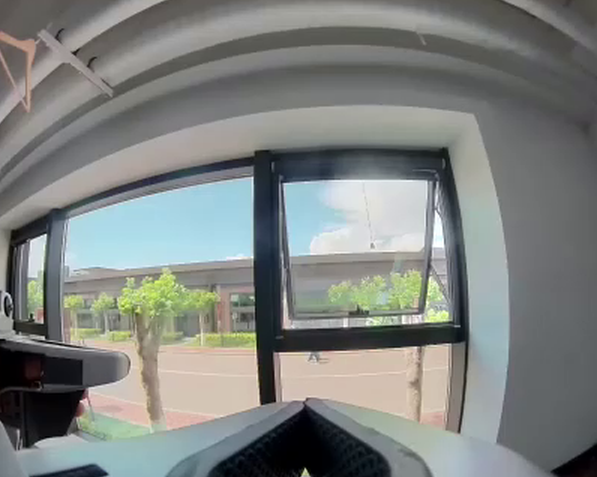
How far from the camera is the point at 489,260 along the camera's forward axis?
2.335 ft

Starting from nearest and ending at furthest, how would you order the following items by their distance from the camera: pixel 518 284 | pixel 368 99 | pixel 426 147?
pixel 518 284, pixel 368 99, pixel 426 147

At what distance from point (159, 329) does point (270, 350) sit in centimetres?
72.1

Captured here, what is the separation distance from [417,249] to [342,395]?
0.86 metres

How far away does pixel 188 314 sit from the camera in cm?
110.9

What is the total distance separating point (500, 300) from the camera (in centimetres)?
62.9

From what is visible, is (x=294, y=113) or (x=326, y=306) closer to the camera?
(x=294, y=113)

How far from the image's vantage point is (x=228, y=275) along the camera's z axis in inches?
44.23

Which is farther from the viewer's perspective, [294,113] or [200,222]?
[200,222]

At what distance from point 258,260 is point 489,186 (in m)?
0.97

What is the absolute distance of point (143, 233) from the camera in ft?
4.08

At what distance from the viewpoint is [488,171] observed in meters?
0.72

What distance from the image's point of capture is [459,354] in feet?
2.64

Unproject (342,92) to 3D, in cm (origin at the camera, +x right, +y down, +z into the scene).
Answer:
(16.4, -57.8, 84.3)

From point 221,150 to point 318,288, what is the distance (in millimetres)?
857

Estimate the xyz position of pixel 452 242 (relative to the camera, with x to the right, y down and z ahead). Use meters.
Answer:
(0.701, -0.009, 0.928)

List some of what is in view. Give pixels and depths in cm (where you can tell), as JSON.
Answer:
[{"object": "hanger", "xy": [17, 60]}, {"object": "open sash", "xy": [363, 246], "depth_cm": 117.0}]

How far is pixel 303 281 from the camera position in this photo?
1.22 metres
